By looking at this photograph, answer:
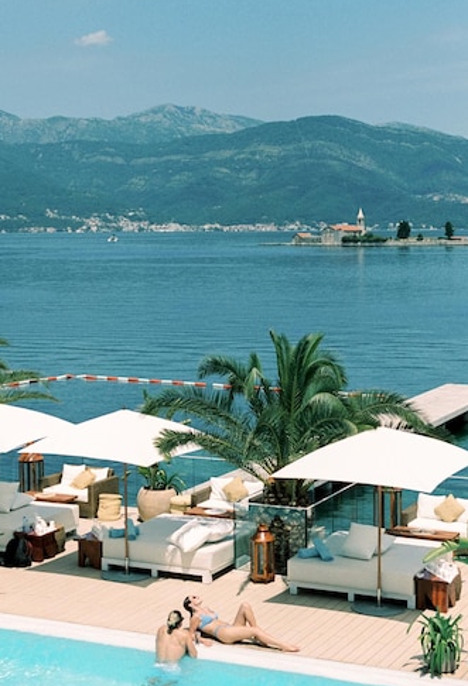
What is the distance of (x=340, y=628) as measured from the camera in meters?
13.2

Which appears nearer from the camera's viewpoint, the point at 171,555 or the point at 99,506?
the point at 171,555

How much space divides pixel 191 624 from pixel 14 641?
2.16 metres

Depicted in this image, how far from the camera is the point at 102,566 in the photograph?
15650mm

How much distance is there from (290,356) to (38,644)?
5988 millimetres

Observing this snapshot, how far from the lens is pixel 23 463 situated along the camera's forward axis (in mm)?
20644

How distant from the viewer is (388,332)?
79.2 meters

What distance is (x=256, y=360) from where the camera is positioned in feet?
56.1

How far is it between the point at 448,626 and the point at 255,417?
5936mm

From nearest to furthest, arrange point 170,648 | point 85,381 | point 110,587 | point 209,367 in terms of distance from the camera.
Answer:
1. point 170,648
2. point 110,587
3. point 209,367
4. point 85,381

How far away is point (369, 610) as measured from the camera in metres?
13.8

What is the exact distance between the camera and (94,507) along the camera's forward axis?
61.9 feet

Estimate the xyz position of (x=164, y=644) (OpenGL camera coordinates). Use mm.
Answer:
(-752, -3282, -12106)

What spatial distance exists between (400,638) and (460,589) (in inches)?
66.2

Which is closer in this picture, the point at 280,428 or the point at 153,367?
the point at 280,428

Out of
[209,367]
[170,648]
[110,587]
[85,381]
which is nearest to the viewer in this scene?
[170,648]

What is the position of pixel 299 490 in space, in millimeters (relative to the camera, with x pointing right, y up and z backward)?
(936, -2126, -15934)

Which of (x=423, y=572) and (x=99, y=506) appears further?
(x=99, y=506)

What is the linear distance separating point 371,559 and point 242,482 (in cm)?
525

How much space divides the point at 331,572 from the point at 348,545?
0.44m

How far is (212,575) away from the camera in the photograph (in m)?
15.2

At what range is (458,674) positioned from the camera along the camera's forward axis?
11.6 m

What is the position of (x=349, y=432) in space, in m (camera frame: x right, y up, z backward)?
(1.64, -1.27, -15.65)
